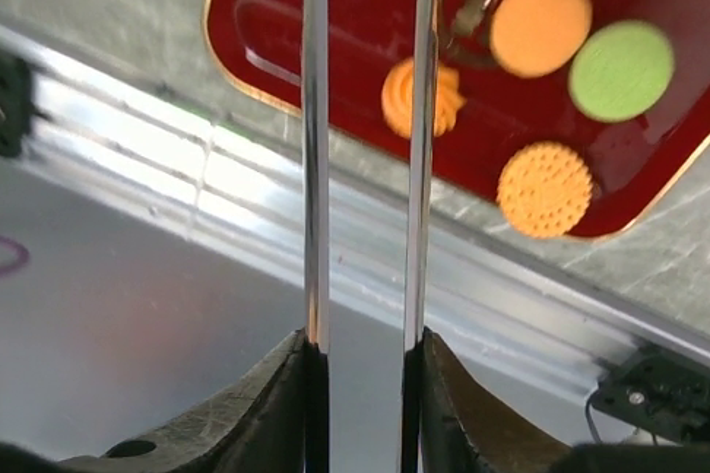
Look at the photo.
### If this image were projected onto a thin translucent screen, which side of the green cookie located at [623, 69] would the orange swirl cookie located at [398, 86] seem to be on, left or right, to someone standing beside the projector?
left

### Which of the dotted orange cookie located at [544, 186] or the orange swirl cookie located at [398, 86] does not have the other one to its right, from the camera's view?
the dotted orange cookie

### If objects in the photo were listed from top to bottom, which of the orange swirl cookie located at [398, 86] or the dotted orange cookie located at [544, 186] would come earlier?
the orange swirl cookie

